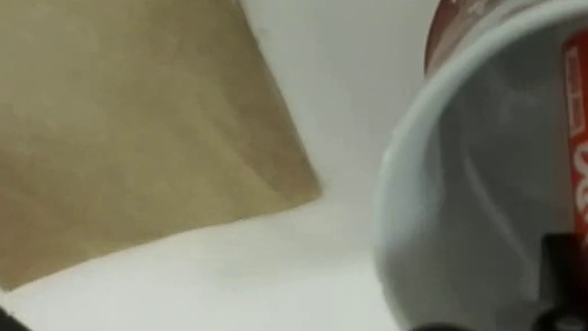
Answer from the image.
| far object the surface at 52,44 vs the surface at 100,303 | The surface at 100,303 |
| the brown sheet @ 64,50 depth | 0.249m |
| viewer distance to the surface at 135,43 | 0.243m |
